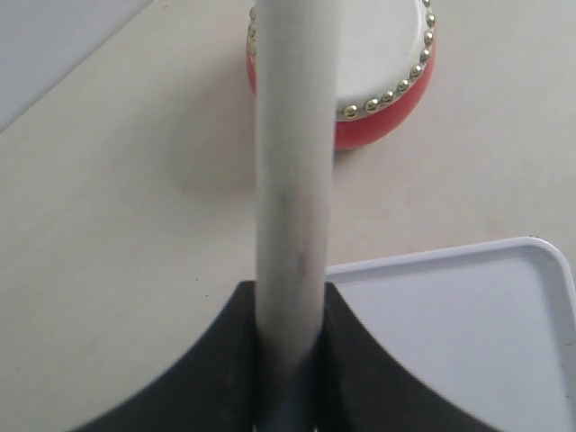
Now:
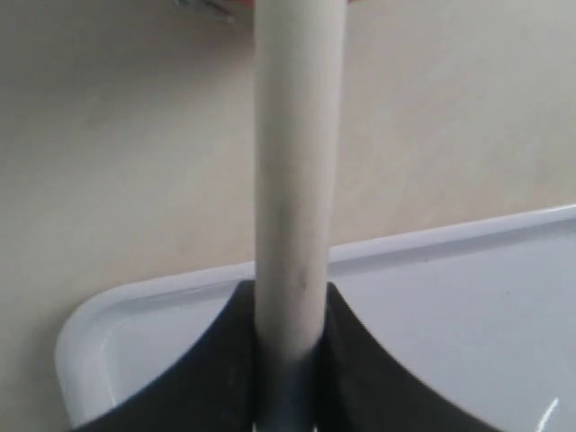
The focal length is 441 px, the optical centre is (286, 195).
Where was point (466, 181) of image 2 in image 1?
[445, 229]
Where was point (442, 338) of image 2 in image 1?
[442, 322]
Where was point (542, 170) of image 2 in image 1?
[492, 223]
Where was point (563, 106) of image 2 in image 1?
[498, 188]
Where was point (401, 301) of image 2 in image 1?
[414, 296]
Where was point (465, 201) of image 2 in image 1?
[447, 240]
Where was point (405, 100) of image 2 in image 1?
[405, 188]
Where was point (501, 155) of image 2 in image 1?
[464, 214]
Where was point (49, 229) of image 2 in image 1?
[236, 251]
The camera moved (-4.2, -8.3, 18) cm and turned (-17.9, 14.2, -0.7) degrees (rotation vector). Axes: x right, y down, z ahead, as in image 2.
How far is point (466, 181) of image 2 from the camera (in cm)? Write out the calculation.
In image 1: (445, 229)
Lens distortion: small
Corrected for the turn = (445, 229) rotated by (17.9, -14.2, 0.7) degrees = (331, 92)
Shift in x = 331 − 466 = -135 px
Pixels from centre = 331 − 286 = 45 px
Depth = (focal length × move right − pixels from centre × move ahead) ÷ shift = (441 × (-4.2) − 45 × 18) ÷ (-135) = (-1852.2 − 810) ÷ (-135) = -2662.2 ÷ (-135) = 19.7 cm
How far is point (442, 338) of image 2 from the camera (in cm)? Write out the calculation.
In image 1: (442, 322)
Lens distortion: small
Corrected for the turn = (442, 322) rotated by (17.9, -14.2, 0.7) degrees = (322, 179)
Shift in y = 179 − 338 = -159 px
Pixels from centre = 179 − 195 = -16 px
Depth = (focal length × move down − pixels from centre × move ahead) ÷ shift = (441 × (-8.3) − (-16) × 18) ÷ (-159) = (-3660.3 − (-288)) ÷ (-159) = -3372.3 ÷ (-159) = 21.2 cm
